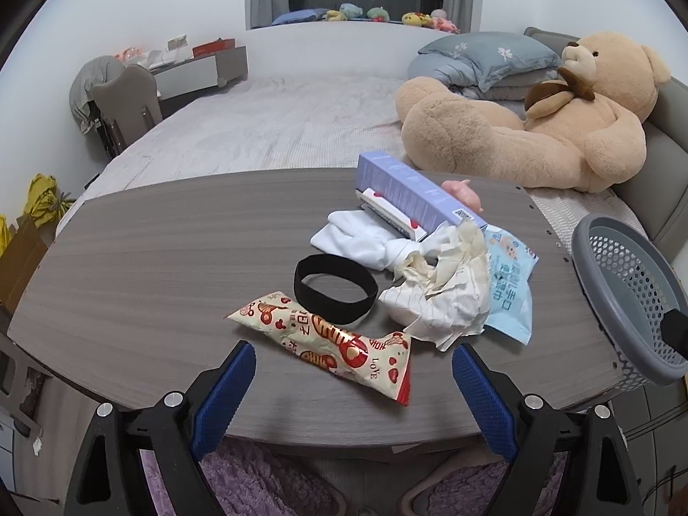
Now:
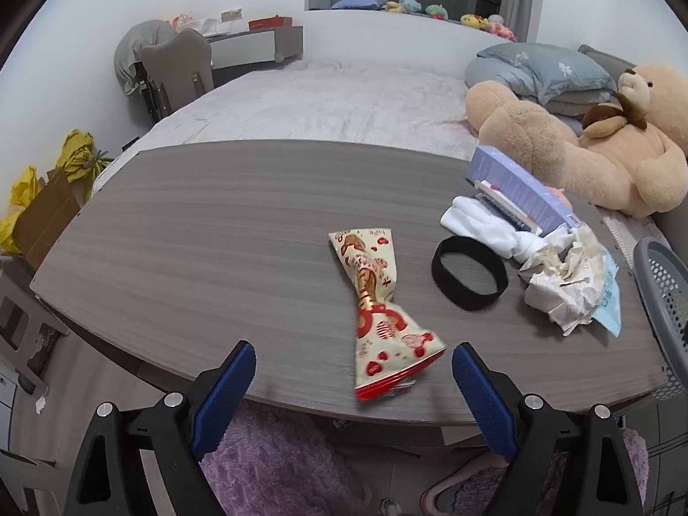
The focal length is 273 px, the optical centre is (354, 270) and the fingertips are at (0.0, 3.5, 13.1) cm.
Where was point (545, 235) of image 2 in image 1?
[424, 238]
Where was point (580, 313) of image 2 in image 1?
[454, 325]
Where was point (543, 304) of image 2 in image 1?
[401, 321]
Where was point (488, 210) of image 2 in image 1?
[371, 219]
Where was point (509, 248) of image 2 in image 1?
[377, 260]
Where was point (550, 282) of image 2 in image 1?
[407, 295]
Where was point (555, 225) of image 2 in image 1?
[436, 225]
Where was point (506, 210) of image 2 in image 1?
[386, 217]
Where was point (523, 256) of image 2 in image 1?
[394, 267]
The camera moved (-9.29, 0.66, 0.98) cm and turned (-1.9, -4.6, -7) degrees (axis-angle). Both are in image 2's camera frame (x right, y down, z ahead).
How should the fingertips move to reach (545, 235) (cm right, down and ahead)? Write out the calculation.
In image 1: (424, 238)
Lens distortion: too large to triangulate
Depth by eye ≈ 21.1 cm
Right of the camera ≈ 18.0 cm
Down from the camera ≈ -3.4 cm
From the fingertips = (right, down, depth) - fingertips = (18.0, -3.4, 21.1) - (0.0, 3.5, 13.1) = (18.0, -6.9, 8.0) cm
Is that point where the fingertips would close? no
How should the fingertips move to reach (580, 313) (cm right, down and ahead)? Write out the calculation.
In image 1: (454, 325)
Lens distortion: too large to triangulate
Depth by eye ≈ 14.5 cm
Right of the camera ≈ 16.3 cm
Down from the camera ≈ 3.1 cm
From the fingertips = (right, down, depth) - fingertips = (16.3, 3.1, 14.5) - (0.0, 3.5, 13.1) = (16.3, -0.4, 1.4) cm
Is that point where the fingertips would close? no
